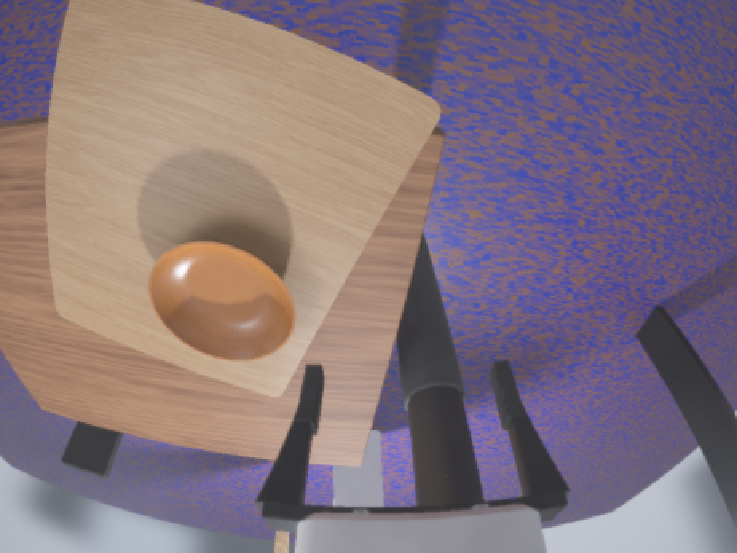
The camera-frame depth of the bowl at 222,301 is 41 cm.
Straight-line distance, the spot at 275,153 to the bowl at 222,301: 19 cm.
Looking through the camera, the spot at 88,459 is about 123 cm away.
